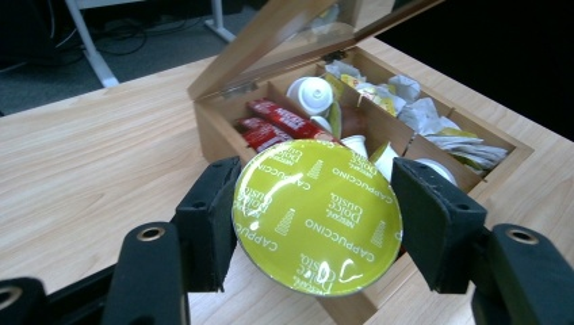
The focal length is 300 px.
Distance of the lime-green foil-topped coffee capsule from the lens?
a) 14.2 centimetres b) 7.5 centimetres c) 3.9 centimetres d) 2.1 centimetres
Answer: b
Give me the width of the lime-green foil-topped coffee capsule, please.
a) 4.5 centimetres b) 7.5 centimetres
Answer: a
